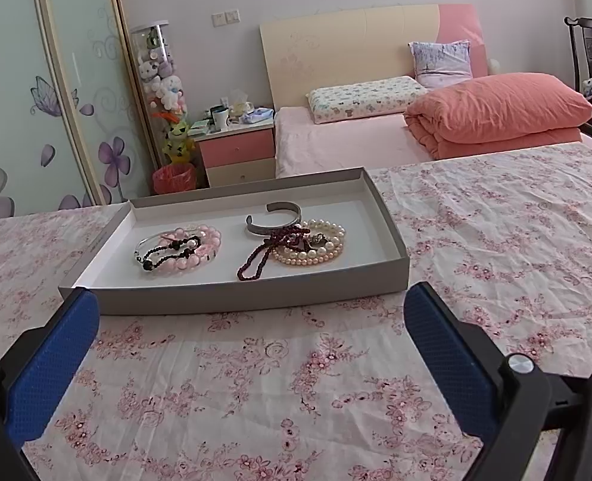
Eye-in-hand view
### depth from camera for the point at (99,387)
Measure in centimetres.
24.3cm.

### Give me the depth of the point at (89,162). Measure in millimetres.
1527mm.

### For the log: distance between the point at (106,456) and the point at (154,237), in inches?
11.6in.

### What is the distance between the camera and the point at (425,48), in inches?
75.4in.

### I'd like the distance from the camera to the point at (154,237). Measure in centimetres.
43.6cm.

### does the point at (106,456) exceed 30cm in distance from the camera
No.

